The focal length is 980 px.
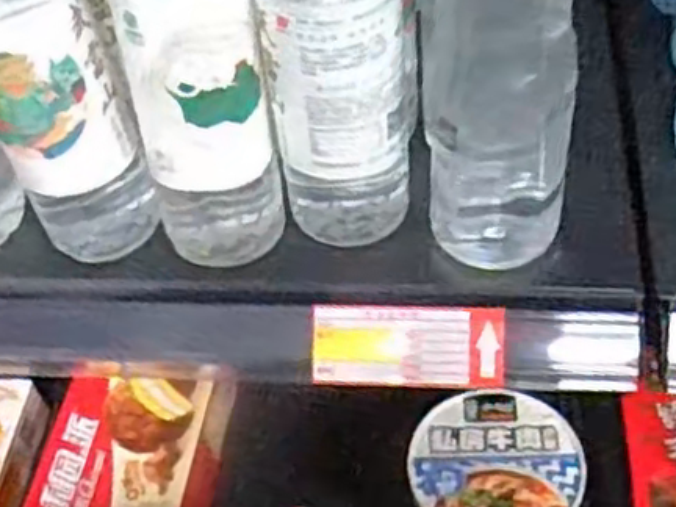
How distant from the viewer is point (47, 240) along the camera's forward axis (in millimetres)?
513

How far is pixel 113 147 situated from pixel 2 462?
36.7 centimetres

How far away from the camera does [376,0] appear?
0.391m

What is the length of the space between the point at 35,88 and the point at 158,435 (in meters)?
0.368

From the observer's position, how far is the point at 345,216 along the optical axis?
503mm

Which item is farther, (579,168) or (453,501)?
(453,501)

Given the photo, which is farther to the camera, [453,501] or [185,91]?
[453,501]

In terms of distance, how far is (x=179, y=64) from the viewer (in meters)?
0.408

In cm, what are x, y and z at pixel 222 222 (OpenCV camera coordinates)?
(-5.7, -1.5, 48.3)

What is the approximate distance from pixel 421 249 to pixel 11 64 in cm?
21.4

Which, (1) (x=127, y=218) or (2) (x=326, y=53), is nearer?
(2) (x=326, y=53)

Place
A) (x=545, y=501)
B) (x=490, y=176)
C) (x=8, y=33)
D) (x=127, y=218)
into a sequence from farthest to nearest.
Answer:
1. (x=545, y=501)
2. (x=127, y=218)
3. (x=490, y=176)
4. (x=8, y=33)

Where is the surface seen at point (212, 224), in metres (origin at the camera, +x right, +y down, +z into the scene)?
(-0.062, -0.014, 0.482)

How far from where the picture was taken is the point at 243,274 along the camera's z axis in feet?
1.676

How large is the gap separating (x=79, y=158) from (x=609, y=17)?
9.87 inches

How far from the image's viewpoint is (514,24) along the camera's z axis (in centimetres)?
38.7

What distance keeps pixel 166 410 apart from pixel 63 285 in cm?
22.1

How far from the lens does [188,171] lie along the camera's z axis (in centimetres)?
44.4

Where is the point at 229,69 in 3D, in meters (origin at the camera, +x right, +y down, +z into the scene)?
(-0.046, -0.077, 0.411)

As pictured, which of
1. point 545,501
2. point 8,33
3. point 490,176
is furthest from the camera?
point 545,501

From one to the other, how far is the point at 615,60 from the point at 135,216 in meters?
0.248

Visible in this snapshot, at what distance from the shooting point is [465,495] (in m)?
0.629

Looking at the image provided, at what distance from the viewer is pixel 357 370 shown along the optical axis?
473 millimetres
